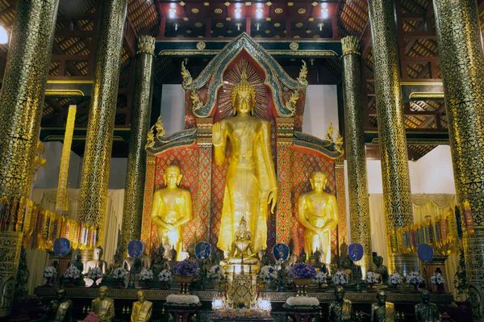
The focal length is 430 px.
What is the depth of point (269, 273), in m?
7.355
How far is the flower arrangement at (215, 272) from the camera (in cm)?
781.2
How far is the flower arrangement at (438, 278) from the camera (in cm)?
665.2
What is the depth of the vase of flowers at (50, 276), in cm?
694.9
